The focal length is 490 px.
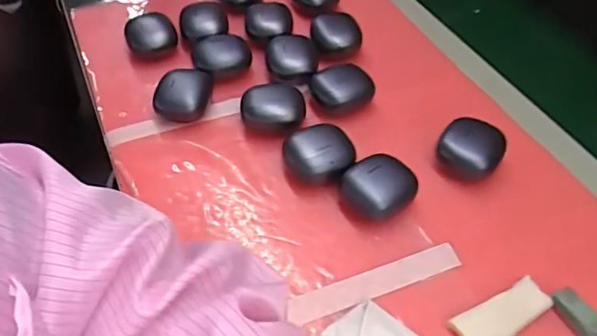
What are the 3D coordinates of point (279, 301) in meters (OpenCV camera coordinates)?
(-0.011, 0.073, 0.272)

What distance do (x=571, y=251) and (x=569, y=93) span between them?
1376mm

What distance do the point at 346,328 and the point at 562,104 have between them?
4.966 ft

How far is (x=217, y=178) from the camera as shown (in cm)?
40.5

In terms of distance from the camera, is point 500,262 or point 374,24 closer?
point 500,262

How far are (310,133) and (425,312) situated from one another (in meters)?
0.160

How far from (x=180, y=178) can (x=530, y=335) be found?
279mm

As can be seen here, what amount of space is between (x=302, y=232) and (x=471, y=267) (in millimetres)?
125

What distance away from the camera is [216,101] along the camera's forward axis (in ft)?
1.544

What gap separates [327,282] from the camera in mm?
352

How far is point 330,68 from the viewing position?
1.548 feet

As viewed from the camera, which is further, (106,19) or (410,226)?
(106,19)

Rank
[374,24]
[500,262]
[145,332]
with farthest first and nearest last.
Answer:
[374,24]
[500,262]
[145,332]

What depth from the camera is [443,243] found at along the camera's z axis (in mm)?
374

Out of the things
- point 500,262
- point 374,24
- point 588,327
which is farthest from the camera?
point 374,24

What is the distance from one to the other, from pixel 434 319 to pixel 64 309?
0.232 metres

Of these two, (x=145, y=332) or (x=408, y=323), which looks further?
(x=408, y=323)

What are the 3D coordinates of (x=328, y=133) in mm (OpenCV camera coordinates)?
(24, -28, 397)

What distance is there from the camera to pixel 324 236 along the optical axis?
14.67 inches

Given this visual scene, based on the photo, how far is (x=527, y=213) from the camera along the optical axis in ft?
1.272

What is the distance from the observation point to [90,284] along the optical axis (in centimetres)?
23.3

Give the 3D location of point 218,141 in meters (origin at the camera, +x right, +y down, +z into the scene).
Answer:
(-0.071, -0.024, 0.432)

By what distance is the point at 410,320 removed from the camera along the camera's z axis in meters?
0.337
